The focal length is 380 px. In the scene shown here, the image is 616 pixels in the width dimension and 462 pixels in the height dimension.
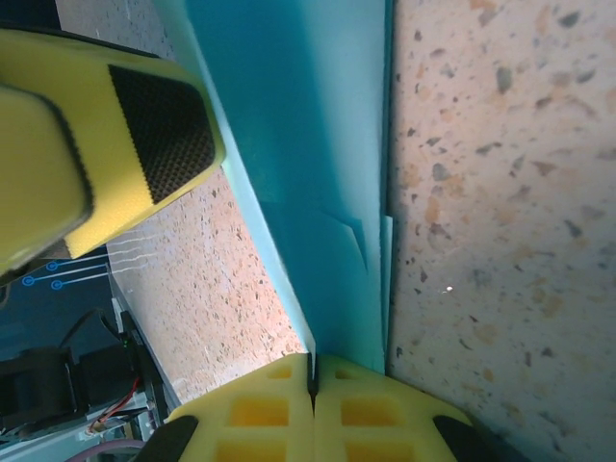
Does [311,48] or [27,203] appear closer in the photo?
[27,203]

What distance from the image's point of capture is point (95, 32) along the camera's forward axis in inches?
12.13

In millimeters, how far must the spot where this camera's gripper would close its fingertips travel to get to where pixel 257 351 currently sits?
55

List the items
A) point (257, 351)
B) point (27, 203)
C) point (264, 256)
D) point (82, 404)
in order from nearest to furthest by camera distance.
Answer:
point (27, 203) → point (264, 256) → point (257, 351) → point (82, 404)

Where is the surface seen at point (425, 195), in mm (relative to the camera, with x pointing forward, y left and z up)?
(63, -20, 7)

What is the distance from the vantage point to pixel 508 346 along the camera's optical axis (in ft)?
0.184

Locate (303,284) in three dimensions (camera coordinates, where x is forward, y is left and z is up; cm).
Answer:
(8.5, 0.1, -1.1)

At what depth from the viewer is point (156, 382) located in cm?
39.7

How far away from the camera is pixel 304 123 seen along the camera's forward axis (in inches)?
2.94

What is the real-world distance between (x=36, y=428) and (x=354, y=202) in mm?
449

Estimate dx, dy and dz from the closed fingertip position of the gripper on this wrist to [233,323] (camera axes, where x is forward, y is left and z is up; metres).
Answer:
(0.067, 0.034, -0.003)

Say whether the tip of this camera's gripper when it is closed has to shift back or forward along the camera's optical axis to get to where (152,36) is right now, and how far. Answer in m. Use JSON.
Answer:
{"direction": "forward", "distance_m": 0.082}

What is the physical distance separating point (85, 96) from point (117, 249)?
0.473 m

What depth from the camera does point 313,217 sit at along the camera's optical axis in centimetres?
8.0

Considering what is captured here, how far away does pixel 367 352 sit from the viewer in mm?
81

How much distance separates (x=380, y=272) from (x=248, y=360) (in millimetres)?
99

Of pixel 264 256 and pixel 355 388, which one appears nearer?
pixel 355 388

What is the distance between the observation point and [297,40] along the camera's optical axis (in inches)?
2.77

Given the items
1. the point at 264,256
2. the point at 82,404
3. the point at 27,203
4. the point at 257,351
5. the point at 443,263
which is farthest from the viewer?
the point at 82,404

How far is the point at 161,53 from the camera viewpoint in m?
0.168

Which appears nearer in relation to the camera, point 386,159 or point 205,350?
point 386,159

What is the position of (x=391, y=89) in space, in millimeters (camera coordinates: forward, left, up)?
(65, -14, 25)

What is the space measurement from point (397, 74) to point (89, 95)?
0.058m

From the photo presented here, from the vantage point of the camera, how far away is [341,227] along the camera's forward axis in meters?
0.077

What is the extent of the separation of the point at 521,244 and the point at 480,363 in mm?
22

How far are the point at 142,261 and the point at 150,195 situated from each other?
277 mm

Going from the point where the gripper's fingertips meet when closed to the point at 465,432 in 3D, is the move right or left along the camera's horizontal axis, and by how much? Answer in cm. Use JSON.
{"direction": "right", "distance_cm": 2.2}
